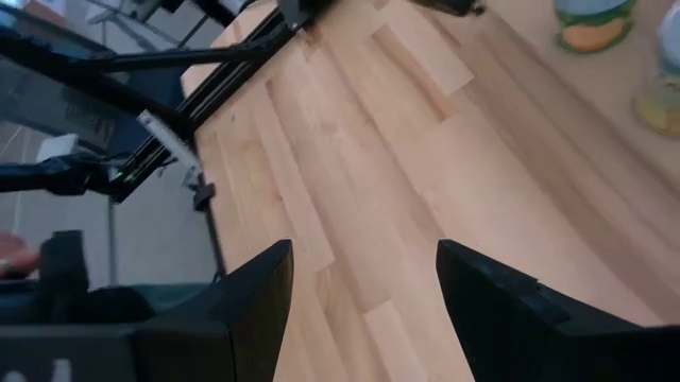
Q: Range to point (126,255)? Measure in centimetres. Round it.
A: 224 cm or so.
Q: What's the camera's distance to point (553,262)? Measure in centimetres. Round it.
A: Somewhere near 34 cm.
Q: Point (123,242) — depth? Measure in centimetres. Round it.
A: That's 231 cm.
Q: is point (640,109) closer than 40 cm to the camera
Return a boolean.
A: True
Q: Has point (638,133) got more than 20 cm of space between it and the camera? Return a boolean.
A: True
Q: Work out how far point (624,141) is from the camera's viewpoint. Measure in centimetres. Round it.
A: The depth is 33 cm.
